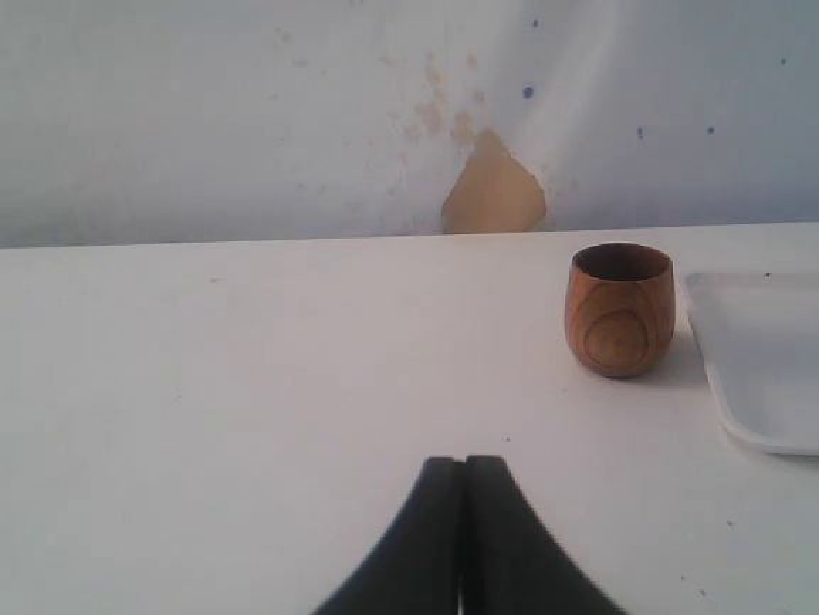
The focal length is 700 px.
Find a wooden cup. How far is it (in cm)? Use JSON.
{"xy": [620, 307], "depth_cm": 38.8}
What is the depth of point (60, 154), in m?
0.634
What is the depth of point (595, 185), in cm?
62.4
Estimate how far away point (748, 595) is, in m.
0.272
